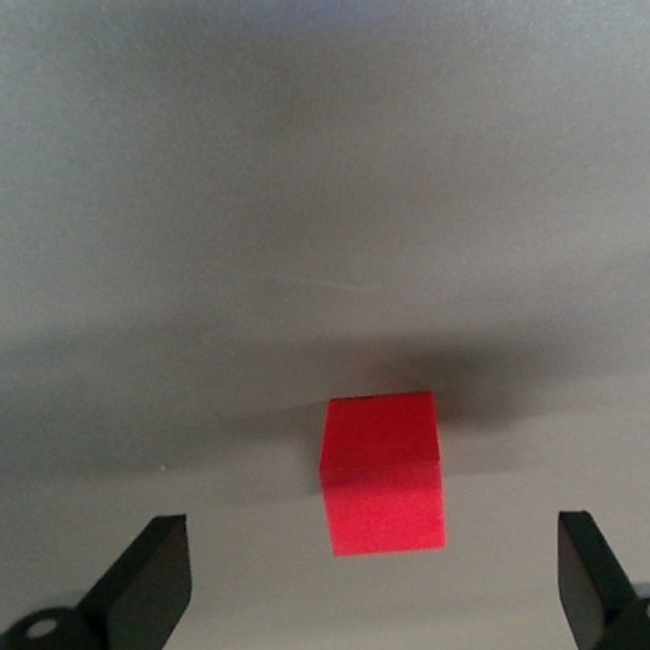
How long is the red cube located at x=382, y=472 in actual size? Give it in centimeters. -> 4.8
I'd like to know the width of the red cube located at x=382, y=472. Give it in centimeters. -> 3.4
